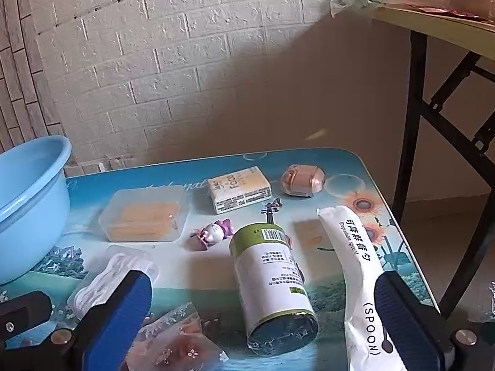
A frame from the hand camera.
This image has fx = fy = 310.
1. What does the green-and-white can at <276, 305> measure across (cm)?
4.3 cm
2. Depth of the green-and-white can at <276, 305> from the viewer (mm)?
169 mm
